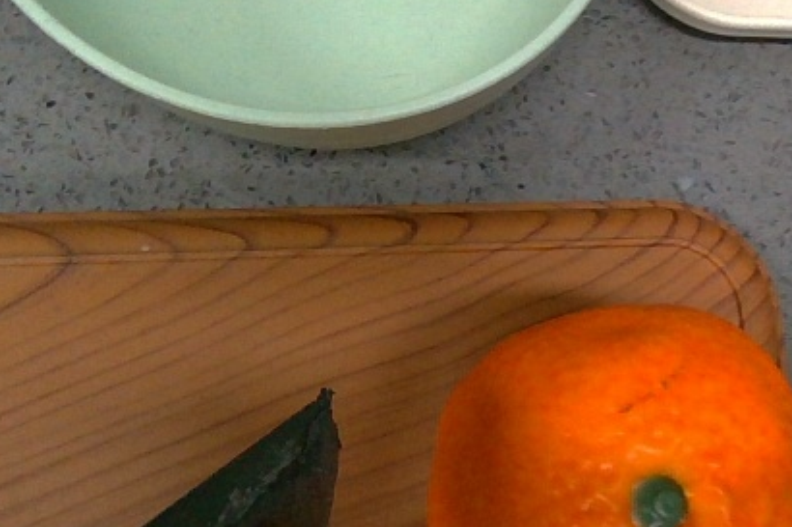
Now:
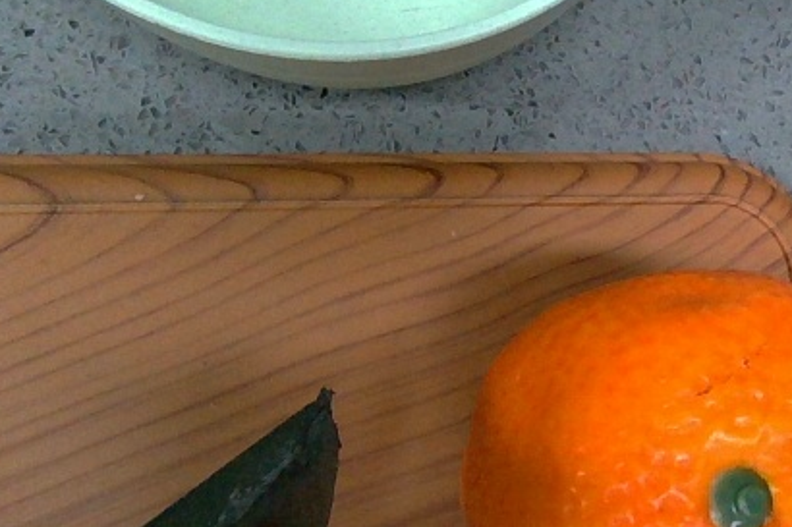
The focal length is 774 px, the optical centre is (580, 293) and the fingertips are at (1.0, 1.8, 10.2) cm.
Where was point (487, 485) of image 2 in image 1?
[445, 496]
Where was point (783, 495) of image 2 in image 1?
[696, 498]
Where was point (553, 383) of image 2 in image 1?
[497, 404]
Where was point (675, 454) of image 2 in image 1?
[600, 464]
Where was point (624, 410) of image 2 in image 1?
[557, 426]
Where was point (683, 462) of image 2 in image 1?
[607, 470]
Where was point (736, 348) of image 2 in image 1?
[656, 371]
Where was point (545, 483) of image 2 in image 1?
[489, 491]
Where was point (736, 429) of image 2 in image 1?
[655, 441]
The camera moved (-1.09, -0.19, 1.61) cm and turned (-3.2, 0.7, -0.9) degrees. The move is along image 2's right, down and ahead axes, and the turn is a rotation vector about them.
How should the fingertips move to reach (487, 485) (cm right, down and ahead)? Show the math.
Same point in image 1: (445, 496)
Lens distortion: small
Without the rotation = (445, 496) rotated by (3.2, -0.7, 0.9) degrees = (434, 449)
Disparity in x = 434 − 487 = -53 px
Pixels from centre = 434 − 580 = -146 px
Depth = (focal length × move right − pixels from centre × move ahead) / disparity = (774 × (-1.09) − (-146) × 1.61) / (-53) = (-843.66 − (-235.06)) / (-53) = -608.6 / (-53) = 11.5 cm
Right of the camera = (x − centre x) × depth / focal length = (487 − 580) × 11.5 / 774 = -1.4 cm
Down from the camera = (y − centre y) × depth / focal length = (485 − 293) × 11.5 / 774 = 2.9 cm
From the fingertips = (right, down, depth) − fingertips = (-1.4, 2.9, 11.5) − (1.0, 1.8, 10.2) = (-2.4, 1.1, 1.3) cm
Between the fingers? maybe
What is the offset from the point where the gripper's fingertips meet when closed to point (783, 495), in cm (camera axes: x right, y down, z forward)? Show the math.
Same point in image 1: (696, 498)
Lens distortion: small
Without the rotation = (696, 498) rotated by (3.2, -0.7, 0.9) degrees = (682, 454)
Disparity in x = 682 − 783 = -101 px
Pixels from centre = 682 − 580 = 102 px
Depth = (focal length × move right − pixels from centre × move ahead) / disparity = (774 × (-1.09) − 102 × 1.61) / (-101) = (-843.66 − 164.22) / (-101) = -1007.88 / (-101) = 10.0 cm
Right of the camera = (x − centre x) × depth / focal length = (783 − 580) × 10.0 / 774 = 2.6 cm
Down from the camera = (y − centre y) × depth / focal length = (495 − 293) × 10.0 / 774 = 2.6 cm
From the fingertips = (right, down, depth) − fingertips = (2.6, 2.6, 10.0) − (1.0, 1.8, 10.2) = (1.6, 0.8, -0.2) cm
Between the fingers? yes
